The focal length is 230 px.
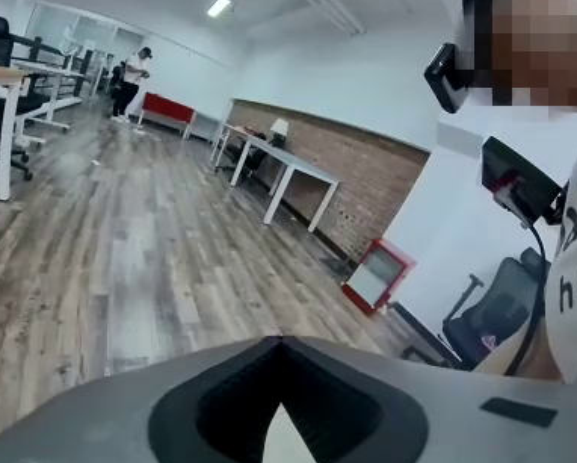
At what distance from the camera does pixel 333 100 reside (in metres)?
2.846

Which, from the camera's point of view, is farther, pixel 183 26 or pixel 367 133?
pixel 183 26

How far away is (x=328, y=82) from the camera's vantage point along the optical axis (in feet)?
9.630

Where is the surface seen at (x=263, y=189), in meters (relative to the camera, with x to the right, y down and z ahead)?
(-0.419, -0.706, 3.819)

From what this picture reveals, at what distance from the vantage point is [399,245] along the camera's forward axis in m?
1.960

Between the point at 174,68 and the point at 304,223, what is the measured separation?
485.3cm

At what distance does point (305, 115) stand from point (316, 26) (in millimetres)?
1836

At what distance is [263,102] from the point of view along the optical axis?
4170 millimetres

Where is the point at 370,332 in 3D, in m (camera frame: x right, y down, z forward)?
(0.603, 0.733, 1.561)

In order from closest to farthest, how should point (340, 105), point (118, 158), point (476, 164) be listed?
point (476, 164), point (118, 158), point (340, 105)

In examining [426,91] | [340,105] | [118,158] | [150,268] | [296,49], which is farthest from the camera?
[296,49]

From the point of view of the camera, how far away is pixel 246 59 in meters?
5.040

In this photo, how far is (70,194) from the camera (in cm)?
119.8

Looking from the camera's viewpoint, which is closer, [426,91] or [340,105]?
[426,91]

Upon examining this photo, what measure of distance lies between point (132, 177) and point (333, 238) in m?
2.287

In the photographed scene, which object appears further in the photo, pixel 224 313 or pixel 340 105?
pixel 340 105

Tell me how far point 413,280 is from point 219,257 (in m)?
1.662

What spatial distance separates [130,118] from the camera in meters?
4.363

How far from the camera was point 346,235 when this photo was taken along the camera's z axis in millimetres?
2603

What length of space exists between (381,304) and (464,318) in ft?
2.047

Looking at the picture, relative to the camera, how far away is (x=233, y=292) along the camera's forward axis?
4.186 feet

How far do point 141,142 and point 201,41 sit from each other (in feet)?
11.054

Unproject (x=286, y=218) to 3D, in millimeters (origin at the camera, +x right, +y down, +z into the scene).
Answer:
(-28, -168, 2983)
